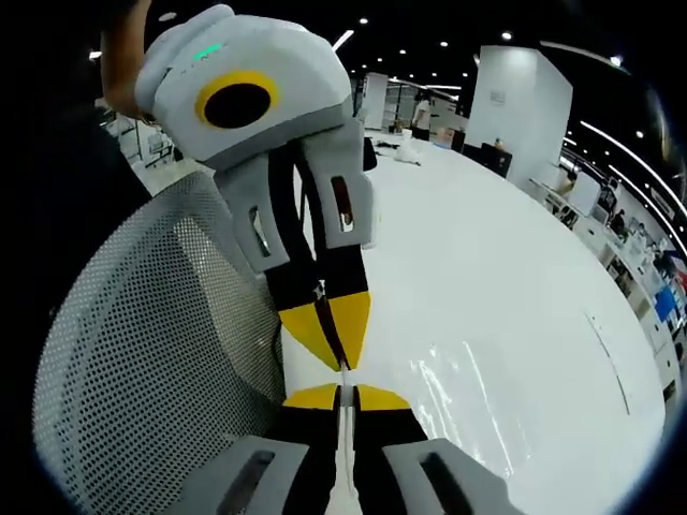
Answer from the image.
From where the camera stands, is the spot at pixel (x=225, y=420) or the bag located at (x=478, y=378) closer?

spot at pixel (x=225, y=420)

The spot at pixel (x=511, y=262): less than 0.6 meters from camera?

Yes.

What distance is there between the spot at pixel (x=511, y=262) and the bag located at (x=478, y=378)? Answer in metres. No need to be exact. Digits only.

0.29

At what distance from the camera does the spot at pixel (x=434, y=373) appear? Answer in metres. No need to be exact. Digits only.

0.20

